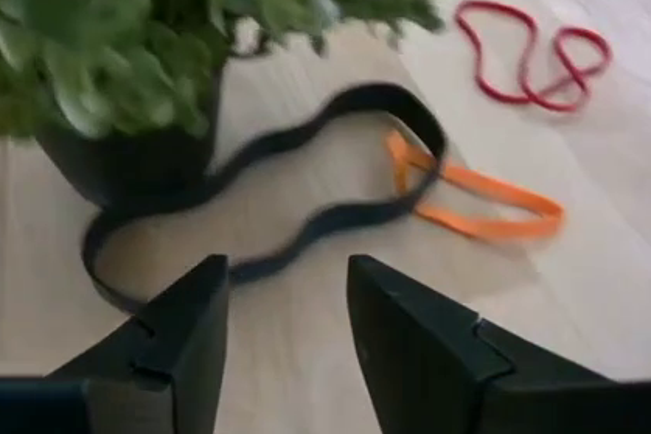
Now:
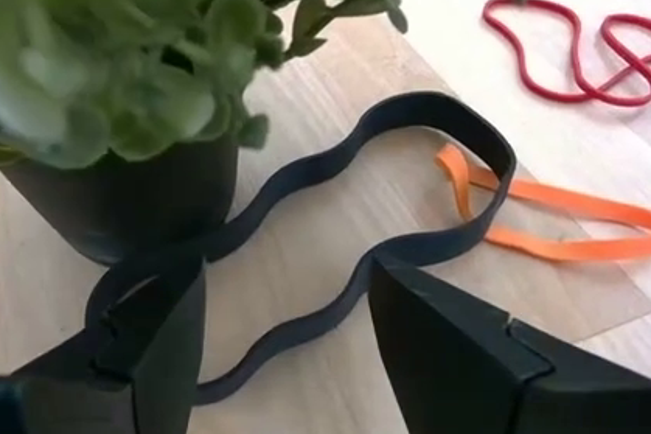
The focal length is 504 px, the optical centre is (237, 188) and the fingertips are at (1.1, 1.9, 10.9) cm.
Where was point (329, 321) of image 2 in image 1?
[279, 265]
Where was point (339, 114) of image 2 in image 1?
[311, 93]
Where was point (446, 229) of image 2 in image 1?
[383, 200]
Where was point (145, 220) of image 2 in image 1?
[135, 169]
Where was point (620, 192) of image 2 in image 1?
[534, 183]
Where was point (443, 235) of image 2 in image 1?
[380, 205]
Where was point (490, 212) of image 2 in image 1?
[421, 189]
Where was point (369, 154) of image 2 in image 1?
[330, 130]
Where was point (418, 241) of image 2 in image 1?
[361, 209]
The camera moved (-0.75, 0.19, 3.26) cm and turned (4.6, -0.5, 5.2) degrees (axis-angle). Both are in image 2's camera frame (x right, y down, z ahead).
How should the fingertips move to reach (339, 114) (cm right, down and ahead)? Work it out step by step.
Match in image 1: (311, 93)
Lens distortion: small
Corrected for the turn = (311, 93) rotated by (-4.6, 0.5, -5.2) degrees = (308, 128)
Parallax in x = 308 - 339 = -31 px
Pixels from centre = 308 - 237 = 71 px
Depth = (focal length · move right - pixels from centre · move ahead) / parallax = (504 · (-0.75) - 71 · 3.26) / (-31) = (-378 - 231.46) / (-31) = -609.46 / (-31) = 19.7 cm
Right of the camera = (x - centre x) · depth / focal length = (339 - 237) · 19.7 / 504 = 4.0 cm
Down from the camera = (y - centre y) · depth / focal length = (114 - 188) · 19.7 / 504 = -2.9 cm
From the fingertips = (right, down, depth) - fingertips = (4.0, -2.9, 19.7) - (1.1, 1.9, 10.9) = (2.9, -4.8, 8.8) cm
Between the fingers? no
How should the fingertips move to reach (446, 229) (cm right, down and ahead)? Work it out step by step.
Match in image 1: (383, 200)
Lens distortion: small
Corrected for the turn = (383, 200) rotated by (-4.6, 0.5, -5.2) degrees = (391, 227)
Parallax in x = 391 - 446 = -55 px
Pixels from centre = 391 - 237 = 154 px
Depth = (focal length · move right - pixels from centre · move ahead) / parallax = (504 · (-0.75) - 154 · 3.26) / (-55) = (-378 - 502.04) / (-55) = -880.04 / (-55) = 16.0 cm
Right of the camera = (x - centre x) · depth / focal length = (446 - 237) · 16.0 / 504 = 6.6 cm
Down from the camera = (y - centre y) · depth / focal length = (229 - 188) · 16.0 / 504 = 1.3 cm
From the fingertips = (right, down, depth) - fingertips = (6.6, 1.3, 16.0) - (1.1, 1.9, 10.9) = (5.5, -0.6, 5.1) cm
Between the fingers? no
